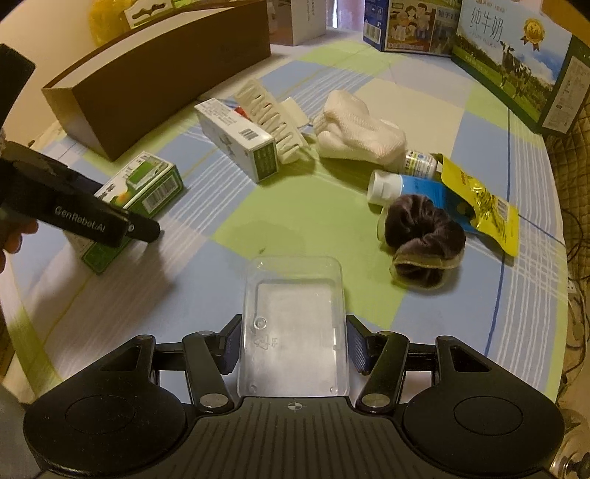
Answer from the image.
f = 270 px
Q1. Looking at this photo, what's the depth of pixel <363, 77> in cm? Digits only.
A1. 33.6

Q2. In this photo, does pixel <356, 83> lie less than 14 centimetres from the point the shot was taken from?
A2. Nope

Q3. Measure the straight-line distance from pixel <403, 312> to pixel <363, 77>. I need it in cm. Digits only.
A3. 34.4

